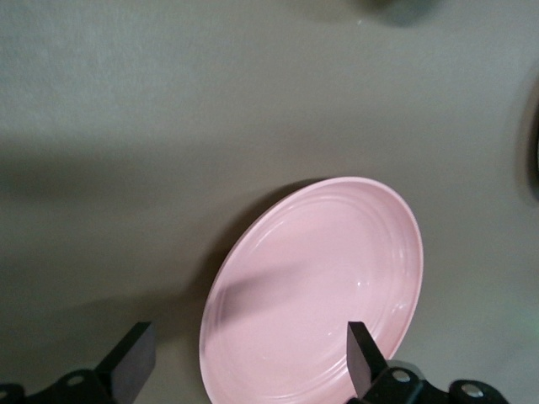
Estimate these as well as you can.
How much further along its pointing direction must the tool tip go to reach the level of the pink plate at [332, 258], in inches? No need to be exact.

4in

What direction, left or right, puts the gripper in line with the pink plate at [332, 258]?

right

